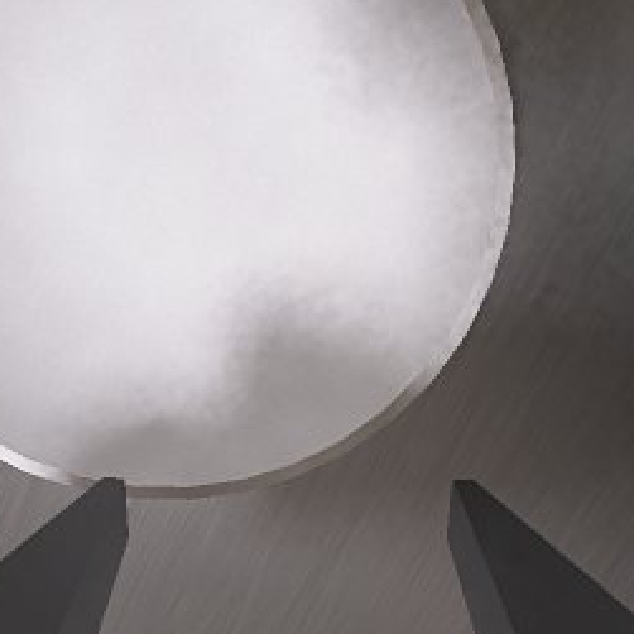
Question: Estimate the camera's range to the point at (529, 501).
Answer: 21.4 cm

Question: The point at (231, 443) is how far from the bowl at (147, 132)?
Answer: 7.4 cm

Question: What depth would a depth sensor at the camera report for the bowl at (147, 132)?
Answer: 17.2 cm

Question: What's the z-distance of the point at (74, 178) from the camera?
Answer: 17.4 cm

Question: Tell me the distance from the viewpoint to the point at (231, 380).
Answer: 17.8 cm

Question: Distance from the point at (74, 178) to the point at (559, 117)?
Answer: 11.7 cm

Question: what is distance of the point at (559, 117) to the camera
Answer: 17.9 cm

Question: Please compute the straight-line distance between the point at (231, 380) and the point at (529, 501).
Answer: 9.6 cm

